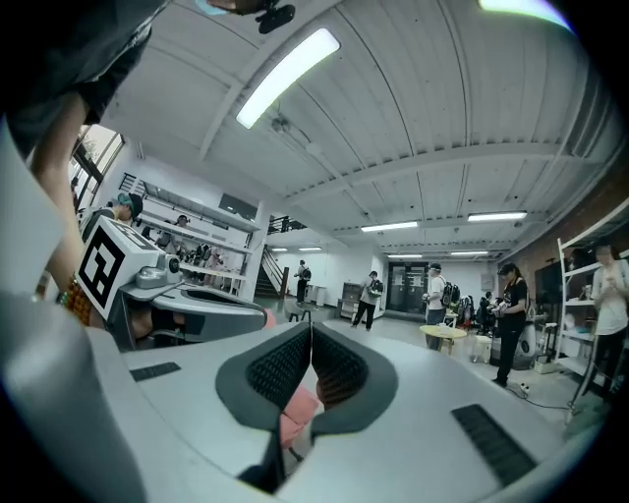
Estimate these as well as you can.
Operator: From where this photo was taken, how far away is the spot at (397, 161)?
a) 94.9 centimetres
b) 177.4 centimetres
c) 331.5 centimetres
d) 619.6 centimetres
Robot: b)
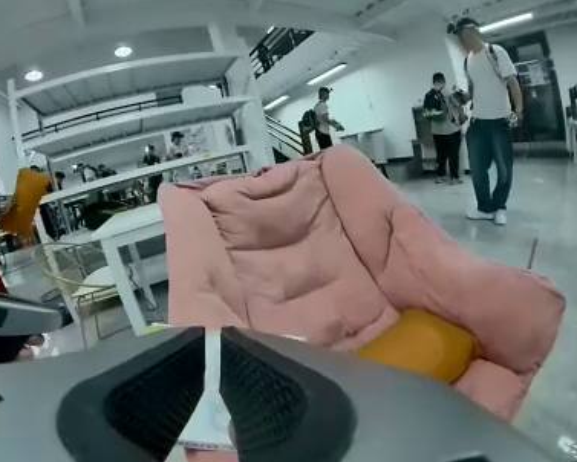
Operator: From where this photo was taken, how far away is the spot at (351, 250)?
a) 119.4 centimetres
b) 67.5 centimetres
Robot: b)
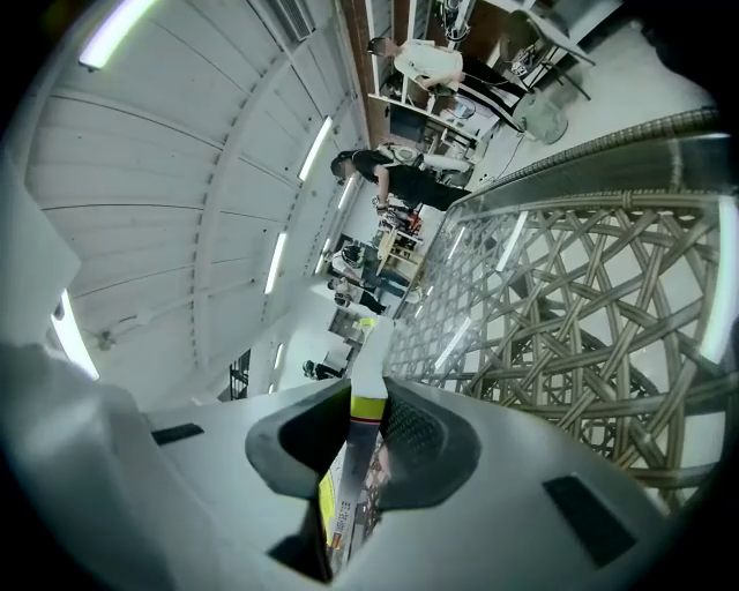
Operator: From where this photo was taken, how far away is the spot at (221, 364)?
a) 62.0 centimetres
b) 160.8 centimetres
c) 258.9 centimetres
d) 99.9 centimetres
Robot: c)
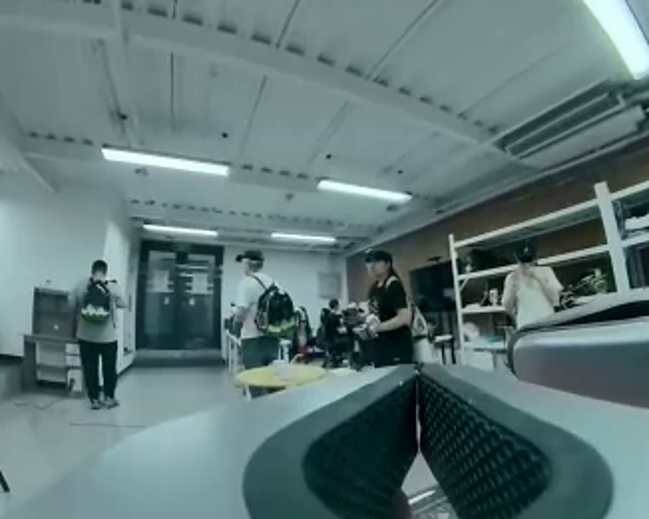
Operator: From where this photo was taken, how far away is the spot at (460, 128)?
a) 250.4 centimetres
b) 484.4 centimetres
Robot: a)
